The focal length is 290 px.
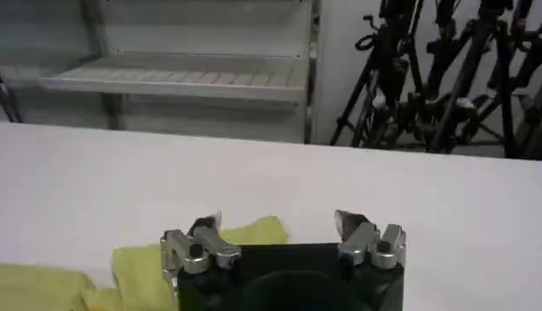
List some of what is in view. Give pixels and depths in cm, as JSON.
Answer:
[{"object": "shirt", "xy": [149, 267], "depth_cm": 23.9}]

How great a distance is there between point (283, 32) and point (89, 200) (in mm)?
984

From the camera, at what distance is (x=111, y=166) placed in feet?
1.25

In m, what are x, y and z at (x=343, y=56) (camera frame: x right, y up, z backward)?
(0.299, 0.407, -1.180)

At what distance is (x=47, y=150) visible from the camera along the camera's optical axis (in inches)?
16.42

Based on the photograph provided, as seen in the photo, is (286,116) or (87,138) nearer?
(87,138)

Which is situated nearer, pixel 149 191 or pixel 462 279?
pixel 462 279

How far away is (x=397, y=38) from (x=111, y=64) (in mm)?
1022

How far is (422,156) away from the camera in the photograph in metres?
0.39

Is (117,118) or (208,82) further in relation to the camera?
(117,118)

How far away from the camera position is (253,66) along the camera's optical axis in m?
1.06

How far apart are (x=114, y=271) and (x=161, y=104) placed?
3.869 feet

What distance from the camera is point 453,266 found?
9.43 inches

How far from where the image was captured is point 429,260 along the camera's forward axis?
0.24 metres

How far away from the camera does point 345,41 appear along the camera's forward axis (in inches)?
45.42

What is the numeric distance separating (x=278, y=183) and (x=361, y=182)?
0.329ft

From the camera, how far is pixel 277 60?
1.11 meters

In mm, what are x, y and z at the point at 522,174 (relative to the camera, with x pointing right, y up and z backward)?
(318, -25, -355)
